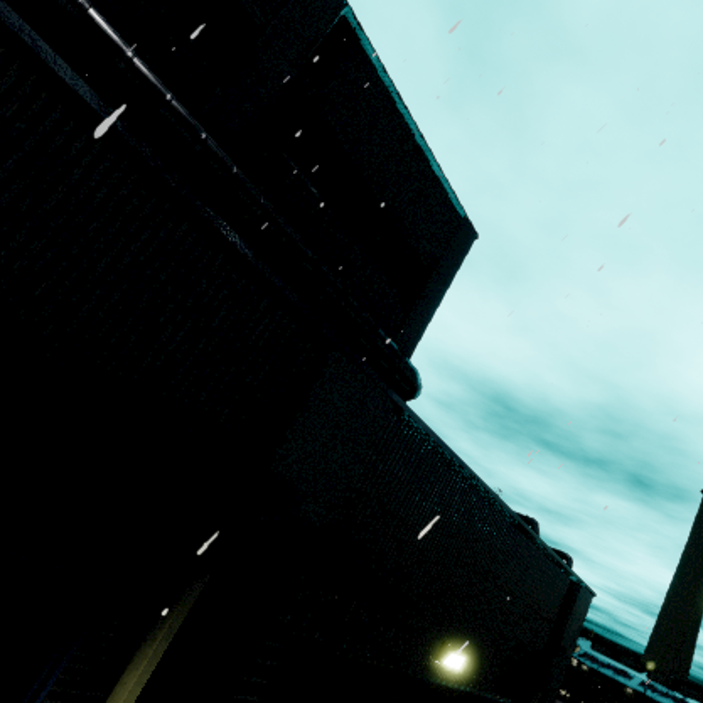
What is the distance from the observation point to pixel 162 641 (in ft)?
13.4

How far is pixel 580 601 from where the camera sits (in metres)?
9.74

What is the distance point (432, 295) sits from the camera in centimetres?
1795

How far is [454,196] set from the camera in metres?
18.1

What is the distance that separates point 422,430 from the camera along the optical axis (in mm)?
5788
